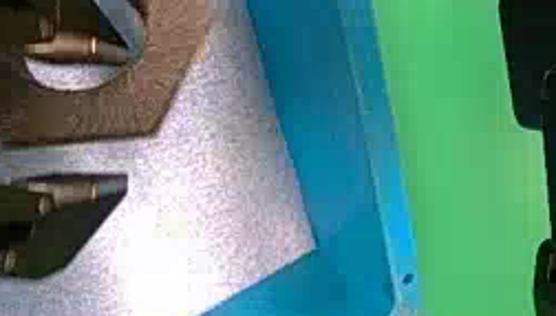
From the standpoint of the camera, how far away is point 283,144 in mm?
315

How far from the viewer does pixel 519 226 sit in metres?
0.482

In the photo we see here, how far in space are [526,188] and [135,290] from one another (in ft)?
1.259

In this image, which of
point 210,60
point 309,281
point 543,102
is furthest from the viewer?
point 309,281

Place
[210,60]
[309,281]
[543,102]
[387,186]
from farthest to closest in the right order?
[309,281]
[210,60]
[387,186]
[543,102]

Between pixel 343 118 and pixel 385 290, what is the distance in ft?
0.358

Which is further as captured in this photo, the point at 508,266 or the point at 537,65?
the point at 508,266

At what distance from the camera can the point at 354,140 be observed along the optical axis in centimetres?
23.9

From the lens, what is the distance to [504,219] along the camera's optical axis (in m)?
0.467

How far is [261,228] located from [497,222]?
27.0 cm

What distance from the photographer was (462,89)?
1.299 ft

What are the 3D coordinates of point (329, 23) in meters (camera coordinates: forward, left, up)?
(0.214, -0.024, 0.062)

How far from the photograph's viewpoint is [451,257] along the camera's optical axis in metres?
0.445

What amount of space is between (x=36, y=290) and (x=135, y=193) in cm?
6.9

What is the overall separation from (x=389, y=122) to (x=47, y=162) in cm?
17.5

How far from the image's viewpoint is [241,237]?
1.039ft

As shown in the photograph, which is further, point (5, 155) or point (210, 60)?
point (210, 60)

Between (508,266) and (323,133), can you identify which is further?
(508,266)

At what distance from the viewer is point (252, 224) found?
0.318 metres

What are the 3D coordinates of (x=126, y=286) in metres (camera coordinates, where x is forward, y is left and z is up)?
(0.291, 0.086, -0.073)

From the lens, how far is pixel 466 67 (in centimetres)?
39.2

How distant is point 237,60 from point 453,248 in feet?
0.934

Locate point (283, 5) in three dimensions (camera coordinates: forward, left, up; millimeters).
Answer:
(243, -3, 79)
